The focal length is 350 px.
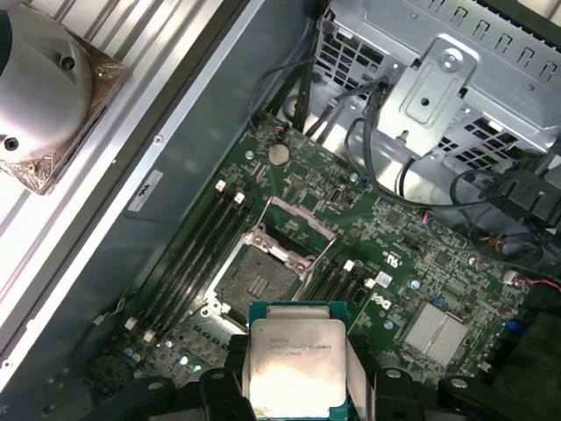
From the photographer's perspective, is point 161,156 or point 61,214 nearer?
point 161,156

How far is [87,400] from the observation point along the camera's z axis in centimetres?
27.0

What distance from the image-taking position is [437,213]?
0.335 metres

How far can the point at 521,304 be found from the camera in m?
0.319

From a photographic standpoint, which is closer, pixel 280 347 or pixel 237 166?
pixel 280 347

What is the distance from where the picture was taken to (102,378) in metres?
0.319

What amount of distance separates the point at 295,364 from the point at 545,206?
0.730 feet

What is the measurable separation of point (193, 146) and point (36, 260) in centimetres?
23.7

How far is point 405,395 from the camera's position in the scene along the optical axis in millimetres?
99

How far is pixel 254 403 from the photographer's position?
153mm

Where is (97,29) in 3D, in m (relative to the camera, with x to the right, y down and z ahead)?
(-0.193, -0.198, 0.368)

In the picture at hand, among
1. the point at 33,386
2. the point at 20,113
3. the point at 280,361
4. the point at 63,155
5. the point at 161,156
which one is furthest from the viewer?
the point at 63,155

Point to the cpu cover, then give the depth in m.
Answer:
(315, 224), 0.326 m

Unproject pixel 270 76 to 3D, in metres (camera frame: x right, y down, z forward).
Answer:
(-0.007, -0.123, 0.311)

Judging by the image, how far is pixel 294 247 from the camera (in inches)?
12.80

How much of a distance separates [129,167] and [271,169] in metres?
0.167

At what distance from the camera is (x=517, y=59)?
0.251m

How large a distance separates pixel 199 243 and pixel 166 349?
0.102 meters
